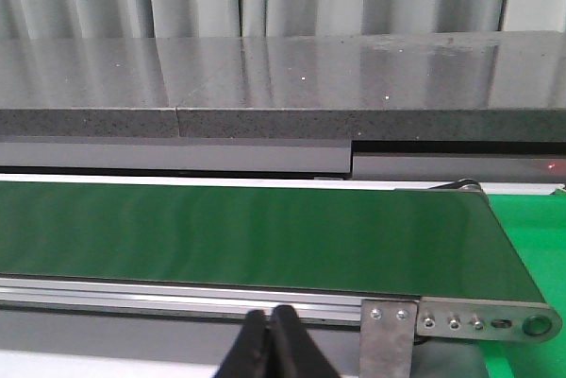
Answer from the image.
The left-right offset of the metal bracket at column 387, row 320 with respect to the end effector is 71 mm to the right.
The remaining forward travel before the fingers are even with the metal bracket at column 387, row 320 is 152 mm.
